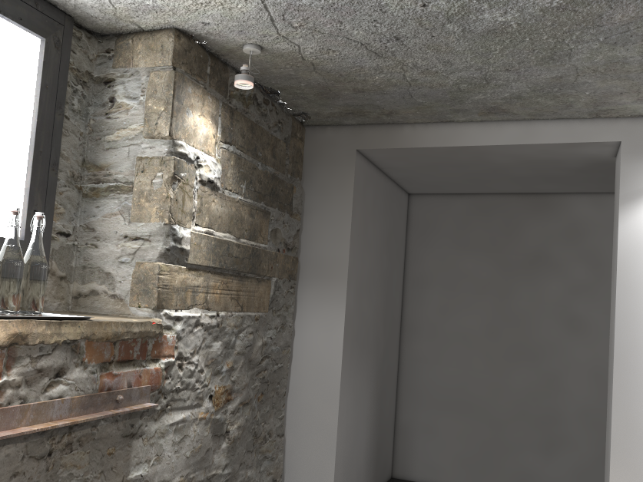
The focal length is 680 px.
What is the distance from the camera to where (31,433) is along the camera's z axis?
5.71 ft

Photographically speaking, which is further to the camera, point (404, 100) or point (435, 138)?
point (435, 138)

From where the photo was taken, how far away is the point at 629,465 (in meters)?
3.09

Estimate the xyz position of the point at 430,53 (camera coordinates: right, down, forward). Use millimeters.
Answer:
(414, -714, 2613)

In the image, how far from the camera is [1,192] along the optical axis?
2214 millimetres

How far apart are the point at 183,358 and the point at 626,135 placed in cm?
227

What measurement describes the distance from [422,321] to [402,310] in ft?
0.53

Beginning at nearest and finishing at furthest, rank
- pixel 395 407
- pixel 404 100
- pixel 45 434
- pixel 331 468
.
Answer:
pixel 45 434 → pixel 404 100 → pixel 331 468 → pixel 395 407

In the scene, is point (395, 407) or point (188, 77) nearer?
point (188, 77)

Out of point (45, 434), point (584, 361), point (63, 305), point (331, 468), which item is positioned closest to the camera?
point (45, 434)

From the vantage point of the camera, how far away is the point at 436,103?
3.24 meters

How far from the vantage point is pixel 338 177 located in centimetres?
369

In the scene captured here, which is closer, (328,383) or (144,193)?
(144,193)

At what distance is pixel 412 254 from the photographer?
4.90 m

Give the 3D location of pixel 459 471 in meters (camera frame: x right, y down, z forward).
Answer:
(0.93, 1.56, 4.63)

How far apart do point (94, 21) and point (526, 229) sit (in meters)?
3.19

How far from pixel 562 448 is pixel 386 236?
1.78 m

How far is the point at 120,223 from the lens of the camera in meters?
2.49

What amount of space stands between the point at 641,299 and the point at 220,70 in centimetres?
214

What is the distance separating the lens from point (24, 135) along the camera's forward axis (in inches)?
90.6

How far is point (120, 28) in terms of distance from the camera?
2563 millimetres

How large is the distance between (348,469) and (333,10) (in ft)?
8.24

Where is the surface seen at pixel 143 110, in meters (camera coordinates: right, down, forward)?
(-0.66, -0.49, 2.51)
